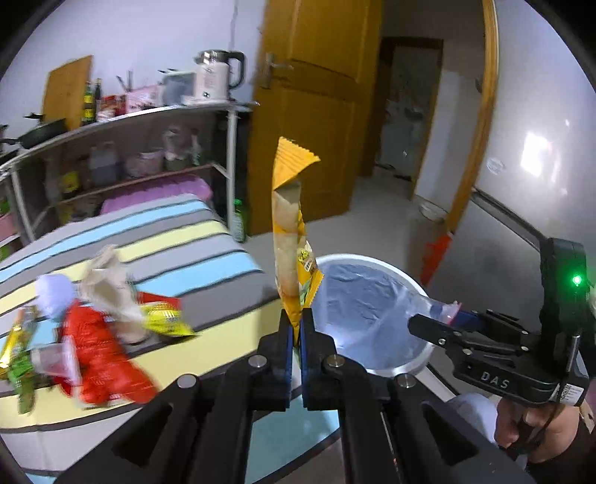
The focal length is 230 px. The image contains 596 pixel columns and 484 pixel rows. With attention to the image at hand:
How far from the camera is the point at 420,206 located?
2.15m

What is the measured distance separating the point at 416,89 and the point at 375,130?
114.8 cm

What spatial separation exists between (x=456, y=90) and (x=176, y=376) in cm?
265.0

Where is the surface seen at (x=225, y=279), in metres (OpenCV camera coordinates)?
(-0.083, 0.029, 0.267)

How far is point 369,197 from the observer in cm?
204.9

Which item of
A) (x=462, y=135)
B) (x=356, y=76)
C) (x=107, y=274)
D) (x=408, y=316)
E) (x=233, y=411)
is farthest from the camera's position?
(x=462, y=135)

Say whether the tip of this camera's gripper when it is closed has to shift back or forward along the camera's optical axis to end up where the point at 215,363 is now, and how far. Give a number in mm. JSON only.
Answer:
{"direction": "forward", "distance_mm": 48}

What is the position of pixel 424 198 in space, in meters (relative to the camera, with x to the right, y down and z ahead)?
(1.398, -0.613, 2.140)

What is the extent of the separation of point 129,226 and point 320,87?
43.89 inches

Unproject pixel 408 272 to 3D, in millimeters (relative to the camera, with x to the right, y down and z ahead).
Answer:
(642, 96, 1175)

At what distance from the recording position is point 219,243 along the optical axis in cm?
32.4

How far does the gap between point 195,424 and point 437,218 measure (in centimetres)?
226.5

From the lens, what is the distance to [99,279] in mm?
150

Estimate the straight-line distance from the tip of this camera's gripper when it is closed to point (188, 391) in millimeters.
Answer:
82

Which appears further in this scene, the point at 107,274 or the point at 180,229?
the point at 180,229

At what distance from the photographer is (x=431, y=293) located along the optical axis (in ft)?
2.11

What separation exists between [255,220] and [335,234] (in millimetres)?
499

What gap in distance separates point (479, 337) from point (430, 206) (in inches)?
89.61

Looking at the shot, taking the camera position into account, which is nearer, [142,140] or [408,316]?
[408,316]

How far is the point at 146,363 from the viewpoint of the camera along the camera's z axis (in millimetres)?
161

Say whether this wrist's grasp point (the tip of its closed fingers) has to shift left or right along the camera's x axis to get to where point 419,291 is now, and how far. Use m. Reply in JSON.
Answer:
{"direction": "right", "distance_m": 0.213}

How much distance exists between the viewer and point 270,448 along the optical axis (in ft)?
0.41

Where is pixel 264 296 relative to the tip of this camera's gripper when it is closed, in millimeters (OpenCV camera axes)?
(-34, 11, 124)

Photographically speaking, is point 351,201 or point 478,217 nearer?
point 478,217

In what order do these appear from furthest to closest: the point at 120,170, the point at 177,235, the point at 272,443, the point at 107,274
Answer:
the point at 120,170
the point at 177,235
the point at 107,274
the point at 272,443

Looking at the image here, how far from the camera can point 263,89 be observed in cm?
81.4

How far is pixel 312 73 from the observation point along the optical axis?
875 mm
